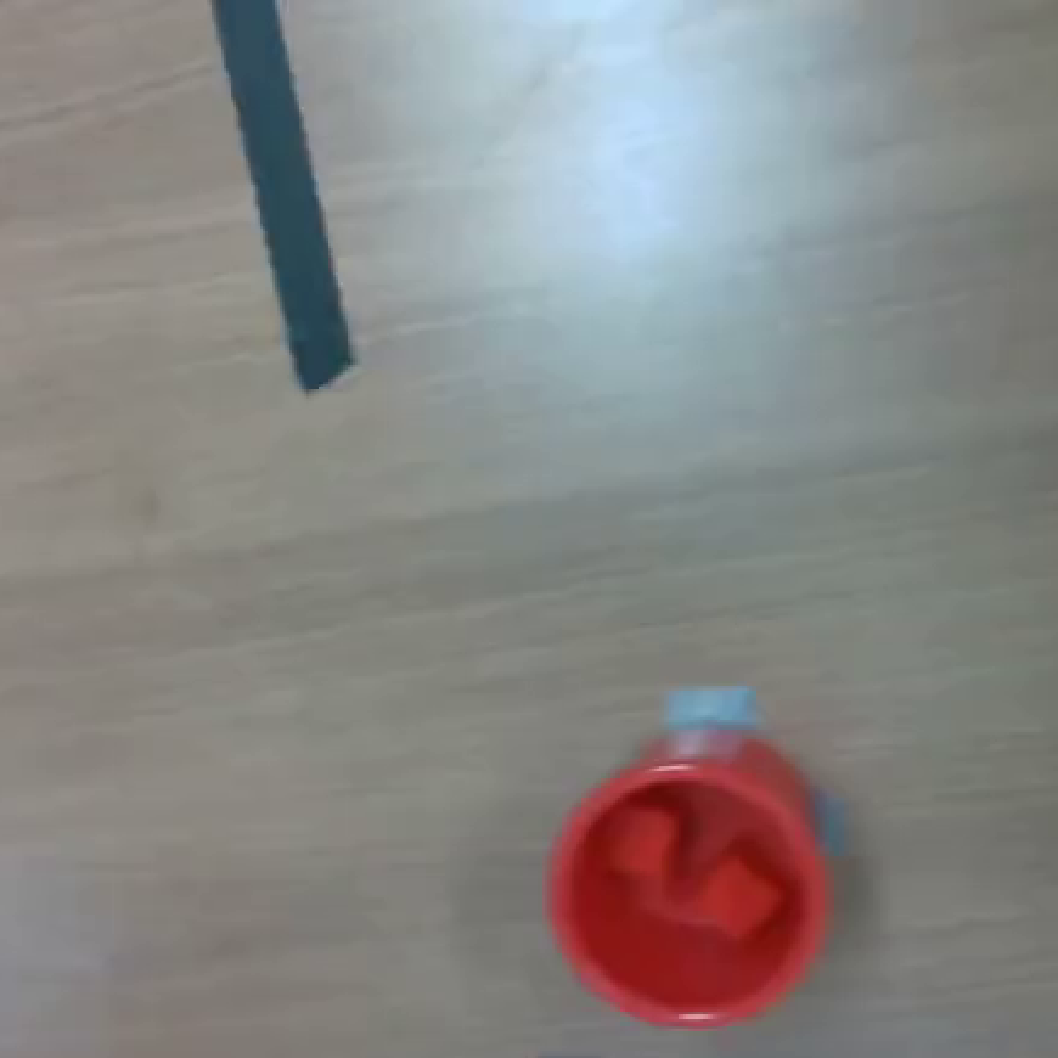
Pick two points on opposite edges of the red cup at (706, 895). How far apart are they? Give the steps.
Real size ≈ 9.4 cm
Opposite edges: (613, 778), (784, 994)
Size in the image = √((784 − 613)² + (994 − 778)²) = 275 px
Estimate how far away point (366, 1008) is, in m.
0.61
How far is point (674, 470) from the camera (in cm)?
54.6
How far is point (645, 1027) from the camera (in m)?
0.59
